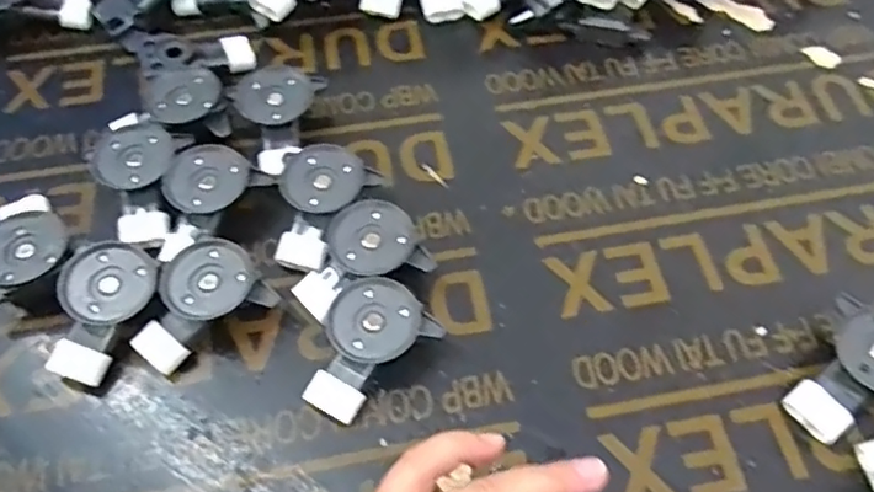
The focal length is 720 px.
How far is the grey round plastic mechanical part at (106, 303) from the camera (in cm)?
35.2
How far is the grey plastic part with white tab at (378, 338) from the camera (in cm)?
34.7
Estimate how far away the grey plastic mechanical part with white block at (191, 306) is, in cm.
35.8
